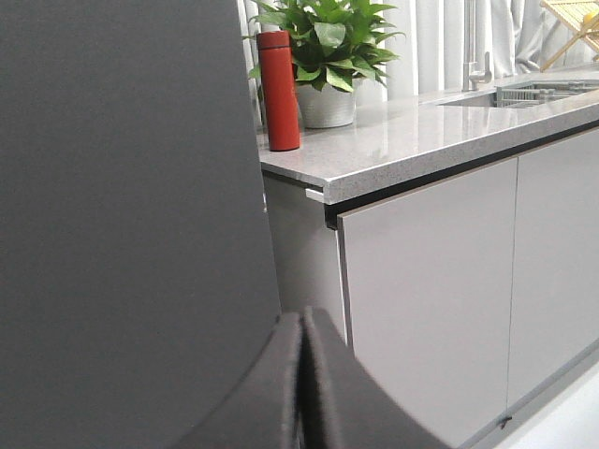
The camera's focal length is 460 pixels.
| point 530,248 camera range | 104.4 centimetres. |
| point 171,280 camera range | 52.0 centimetres. |
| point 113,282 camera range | 48.5 centimetres. |
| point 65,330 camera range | 46.7 centimetres. |
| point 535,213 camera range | 102.6 centimetres. |
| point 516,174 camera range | 96.7 centimetres. |
